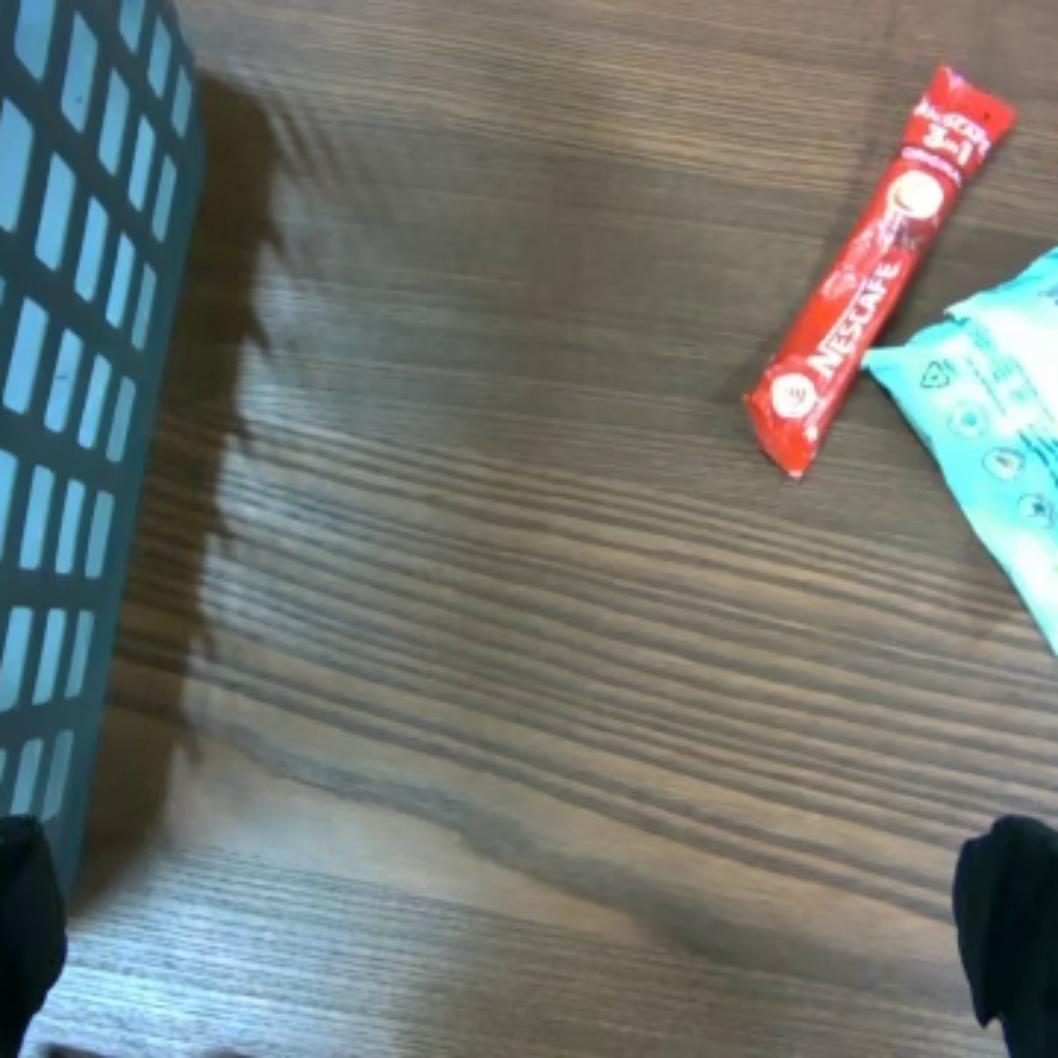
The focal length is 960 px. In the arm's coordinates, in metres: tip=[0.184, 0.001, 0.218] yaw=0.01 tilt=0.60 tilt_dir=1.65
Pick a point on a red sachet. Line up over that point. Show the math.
Red sachet: pixel (962, 121)
Spot straight below the gripper: (553, 724)
Gap right in the image ≈ 0.144 m
Gap up in the image ≈ 0.210 m
Image right, in the arm's axes = (cos(yaw), sin(yaw)) = (cos(0.01), sin(0.01)) = (1.000, 0.010)
Image up, in the arm's axes = (-sin(yaw), cos(yaw)) = (-0.010, 1.000)
Move = gap right × image right + gap up × image up = 0.144 × (1.000, 0.010) + 0.210 × (-0.010, 1.000) = (0.142, 0.211) m
Goal = tip + move = (0.184, 0.001) + (0.142, 0.211) = (0.326, 0.212) m
Length of the move = √(0.142² + 0.211²) = 0.254 m
Lined up before the move (within 0.02 m)? 0.254 ≥ 0.02, so no
